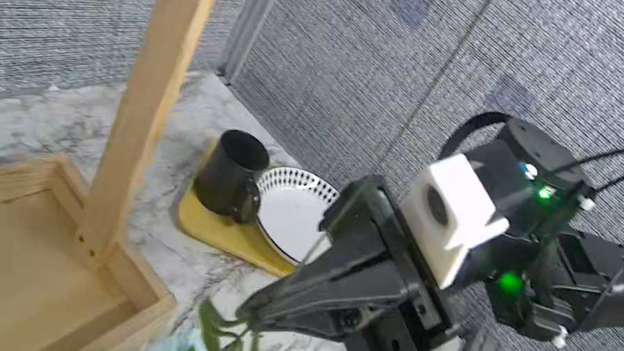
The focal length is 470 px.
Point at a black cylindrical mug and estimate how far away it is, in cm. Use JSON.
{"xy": [224, 182], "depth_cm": 66.0}
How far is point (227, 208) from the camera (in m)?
0.681
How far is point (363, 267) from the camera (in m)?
0.257
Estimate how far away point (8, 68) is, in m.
0.659
